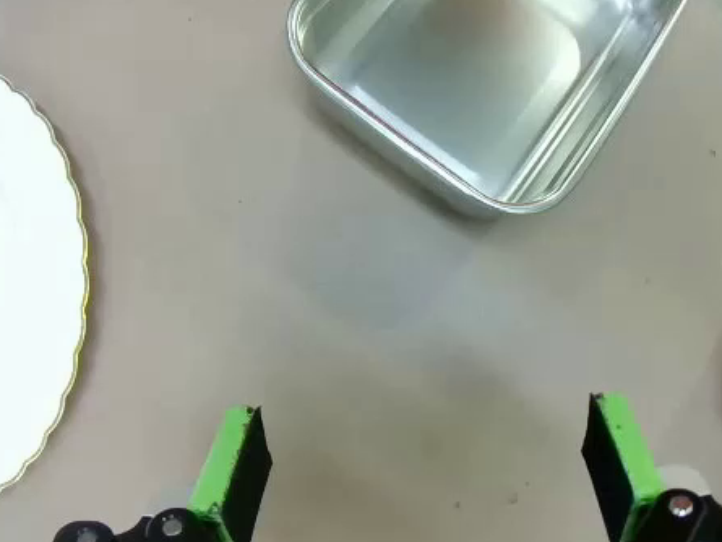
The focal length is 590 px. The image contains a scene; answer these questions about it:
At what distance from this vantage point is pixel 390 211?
259 millimetres

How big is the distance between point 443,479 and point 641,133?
0.645 feet

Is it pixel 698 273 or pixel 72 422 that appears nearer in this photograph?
pixel 72 422

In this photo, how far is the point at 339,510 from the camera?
244mm

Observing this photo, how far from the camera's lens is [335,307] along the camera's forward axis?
0.253m

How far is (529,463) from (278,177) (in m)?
0.172

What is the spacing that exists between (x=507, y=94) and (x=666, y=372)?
0.158m

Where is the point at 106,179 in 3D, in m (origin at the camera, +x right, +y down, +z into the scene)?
(-0.118, -0.041, 0.251)

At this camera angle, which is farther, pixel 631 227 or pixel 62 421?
pixel 631 227

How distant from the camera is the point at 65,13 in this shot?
0.257m

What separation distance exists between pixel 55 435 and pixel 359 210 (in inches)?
6.87

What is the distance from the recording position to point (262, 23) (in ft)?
0.865

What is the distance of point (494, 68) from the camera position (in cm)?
26.9

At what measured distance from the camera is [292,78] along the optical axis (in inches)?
10.32

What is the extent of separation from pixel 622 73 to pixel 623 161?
0.161 ft

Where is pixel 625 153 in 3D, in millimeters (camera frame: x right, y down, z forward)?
(132, -59, 270)

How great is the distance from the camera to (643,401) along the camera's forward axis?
0.258 meters

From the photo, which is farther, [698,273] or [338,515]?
[698,273]

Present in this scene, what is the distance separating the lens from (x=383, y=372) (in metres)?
0.252

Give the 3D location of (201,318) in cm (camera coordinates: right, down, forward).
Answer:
(-6.9, 2.1, 24.9)

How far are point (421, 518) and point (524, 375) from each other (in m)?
0.080
